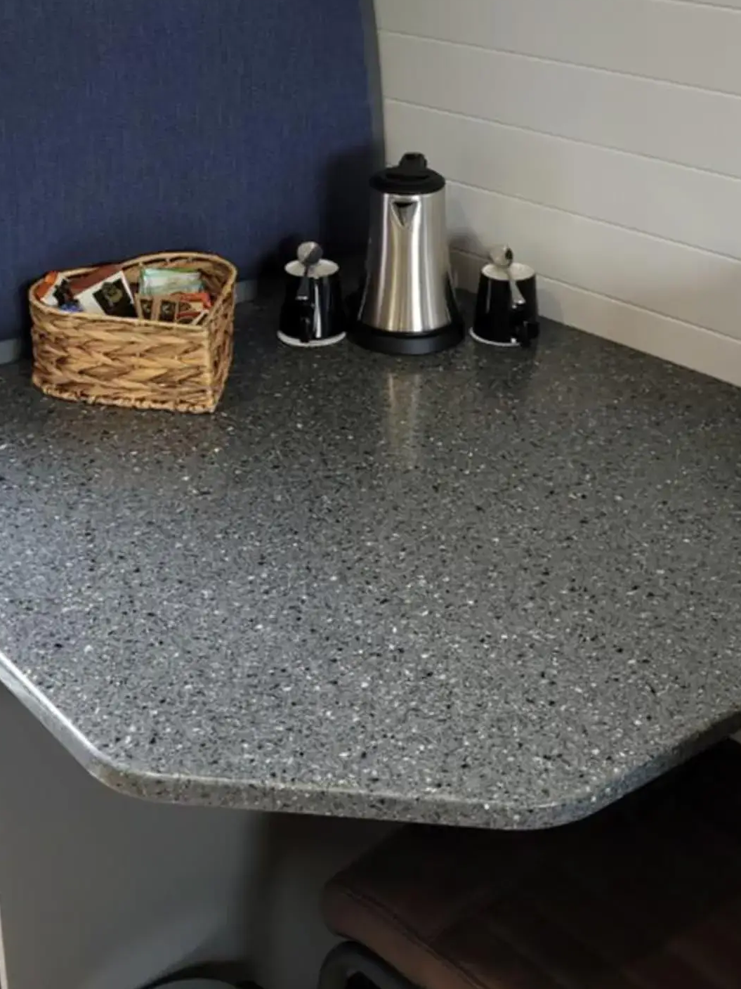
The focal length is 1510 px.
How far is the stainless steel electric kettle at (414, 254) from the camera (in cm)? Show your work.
Opposite edges: (408, 152), (408, 356)
Actual size ≈ 23.8 cm
Apparent size = 356 - 152 = 204 px
Distance from the camera = focal length · actual size / apparent size = 1510 · 23.8 / 204 = 176.2 cm
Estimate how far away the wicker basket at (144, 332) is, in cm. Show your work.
Opposite edges: (29, 332), (234, 332)
Actual size ≈ 21.7 cm
Apparent size = 234 - 29 = 205 px
Distance from the camera = focal length · actual size / apparent size = 1510 · 21.7 / 205 = 159.8 cm
